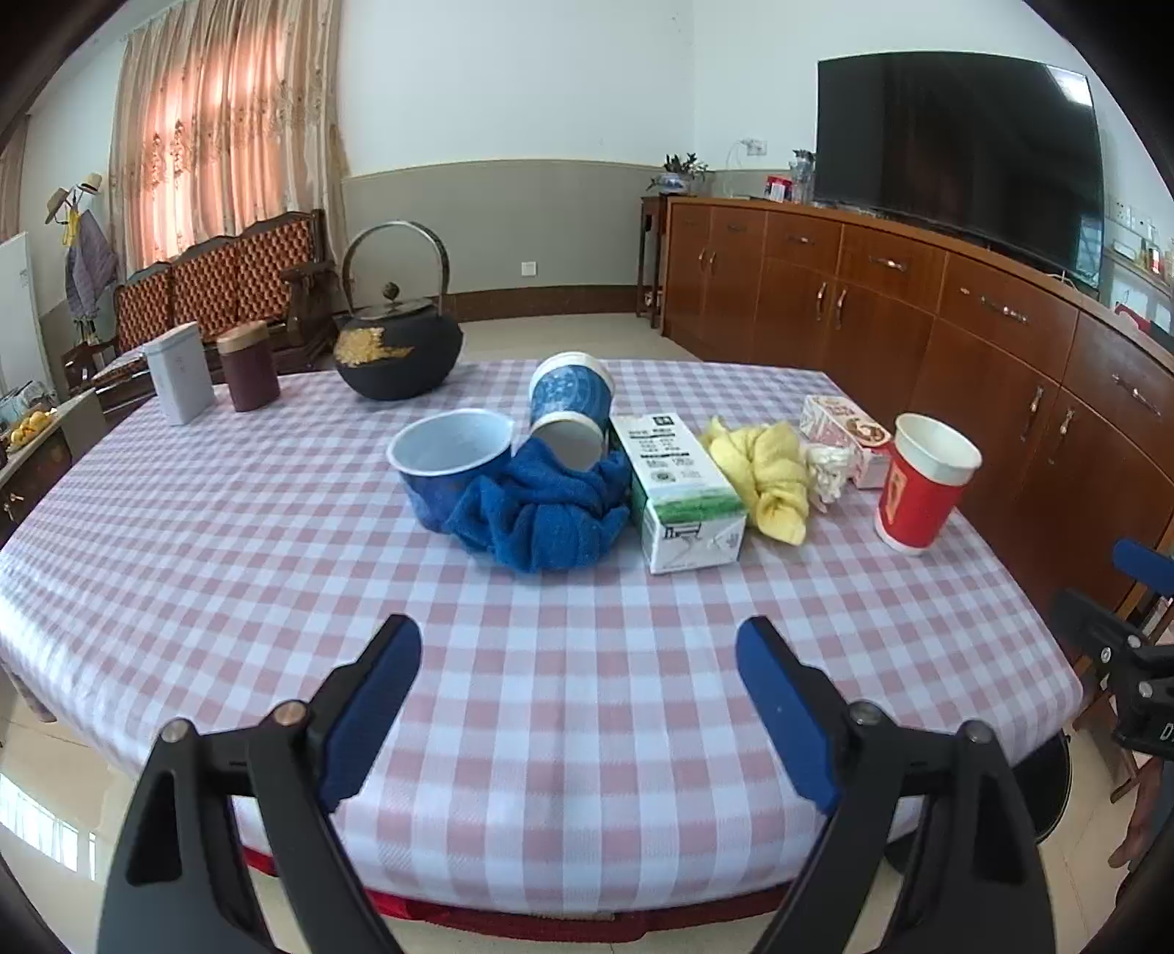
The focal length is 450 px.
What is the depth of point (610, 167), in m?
2.053
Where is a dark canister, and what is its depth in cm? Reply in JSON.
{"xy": [246, 356], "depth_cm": 41.5}
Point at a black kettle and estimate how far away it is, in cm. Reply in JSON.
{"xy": [397, 349], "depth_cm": 39.8}
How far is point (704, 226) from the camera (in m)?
1.622
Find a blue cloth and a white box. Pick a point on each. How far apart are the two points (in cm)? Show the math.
Blue cloth: at (544, 514), depth ~ 23.6 cm
White box: at (687, 511), depth ~ 23.0 cm
Difference in the image plane ~ 7.5 cm
Depth difference = 23.6 - 23.0 = 0.6 cm
Straight-line distance = sqrt(difference in the image plane**2 + depth difference**2) = sqrt(7.5**2 + 0.6**2) = 7.5 cm
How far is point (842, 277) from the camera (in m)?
1.020
